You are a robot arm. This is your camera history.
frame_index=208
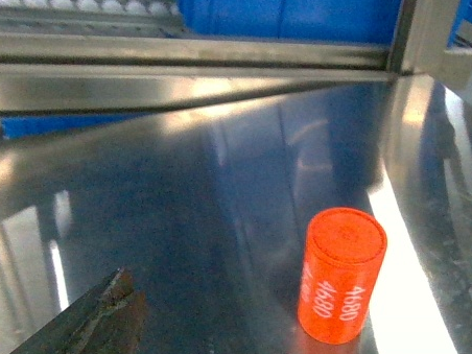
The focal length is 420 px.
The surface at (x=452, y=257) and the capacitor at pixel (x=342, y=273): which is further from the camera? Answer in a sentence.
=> As for the surface at (x=452, y=257) and the capacitor at pixel (x=342, y=273), the farther away is the surface at (x=452, y=257).
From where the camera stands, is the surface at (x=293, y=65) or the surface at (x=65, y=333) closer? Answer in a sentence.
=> Between the surface at (x=293, y=65) and the surface at (x=65, y=333), the one closer to the camera is the surface at (x=65, y=333).
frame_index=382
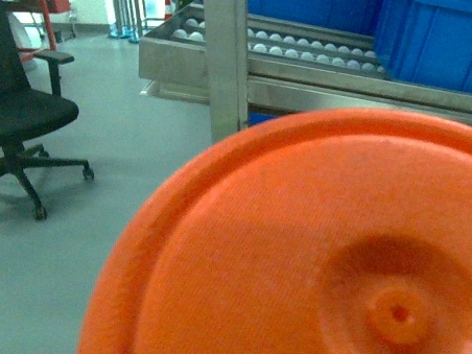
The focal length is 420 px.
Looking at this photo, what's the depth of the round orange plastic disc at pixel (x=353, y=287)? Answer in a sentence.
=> The round orange plastic disc at pixel (x=353, y=287) has a depth from the camera of 2.8in.
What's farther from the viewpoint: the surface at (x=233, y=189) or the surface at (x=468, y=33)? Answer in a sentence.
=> Checking the surface at (x=233, y=189) against the surface at (x=468, y=33), the farther from the camera turns out to be the surface at (x=468, y=33).
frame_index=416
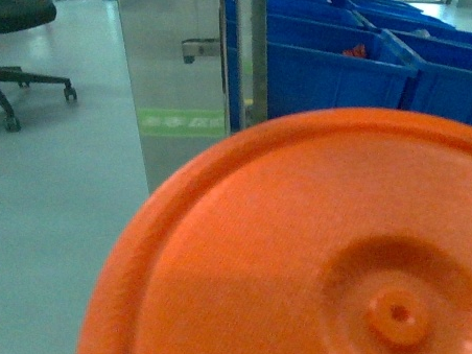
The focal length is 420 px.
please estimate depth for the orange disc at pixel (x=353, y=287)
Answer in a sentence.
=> The camera is separated from the orange disc at pixel (x=353, y=287) by 3.2in.
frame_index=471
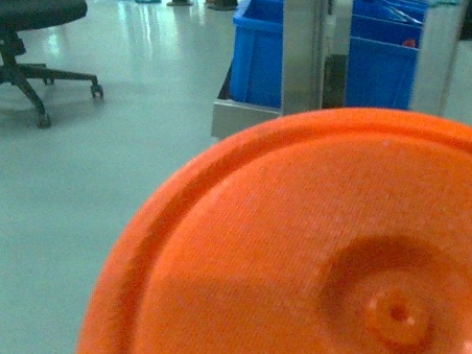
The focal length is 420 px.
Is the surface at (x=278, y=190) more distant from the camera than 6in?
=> no
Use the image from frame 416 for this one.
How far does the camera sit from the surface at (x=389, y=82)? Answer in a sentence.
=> Looking through the camera, the surface at (x=389, y=82) is about 31.5in away.
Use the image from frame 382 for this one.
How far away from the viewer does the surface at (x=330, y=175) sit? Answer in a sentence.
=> In camera coordinates, the surface at (x=330, y=175) has a depth of 3.0in.
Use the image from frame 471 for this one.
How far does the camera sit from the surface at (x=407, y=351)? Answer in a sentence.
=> The surface at (x=407, y=351) appears at a camera distance of 2.7in.
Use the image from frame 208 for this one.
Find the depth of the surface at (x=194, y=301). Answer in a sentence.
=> From the lens, the surface at (x=194, y=301) is about 11.8in away.
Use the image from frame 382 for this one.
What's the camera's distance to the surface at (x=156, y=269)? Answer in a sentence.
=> The z-distance from the camera to the surface at (x=156, y=269) is 2.9in.
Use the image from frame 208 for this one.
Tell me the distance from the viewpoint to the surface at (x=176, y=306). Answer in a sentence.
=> The z-distance from the camera to the surface at (x=176, y=306) is 11.7in.
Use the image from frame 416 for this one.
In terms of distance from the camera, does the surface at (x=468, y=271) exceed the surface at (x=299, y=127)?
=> no
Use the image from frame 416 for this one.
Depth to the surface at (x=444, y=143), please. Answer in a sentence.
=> From the lens, the surface at (x=444, y=143) is about 3.9in away.
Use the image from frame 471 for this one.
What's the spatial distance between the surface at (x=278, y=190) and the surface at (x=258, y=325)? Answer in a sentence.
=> The vector from the surface at (x=278, y=190) to the surface at (x=258, y=325) has a length of 1.0in.
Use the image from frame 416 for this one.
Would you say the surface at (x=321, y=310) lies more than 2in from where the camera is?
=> yes
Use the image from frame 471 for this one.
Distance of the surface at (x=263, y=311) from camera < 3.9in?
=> yes
